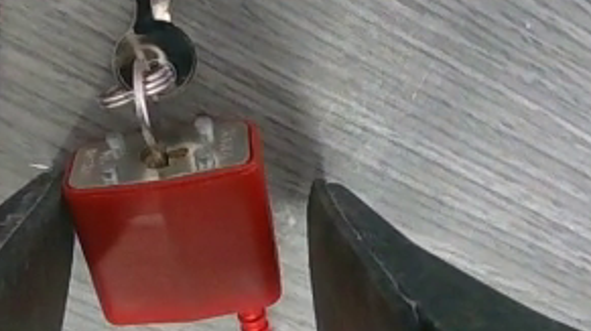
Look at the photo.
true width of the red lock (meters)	0.03
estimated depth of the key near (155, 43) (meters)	0.14
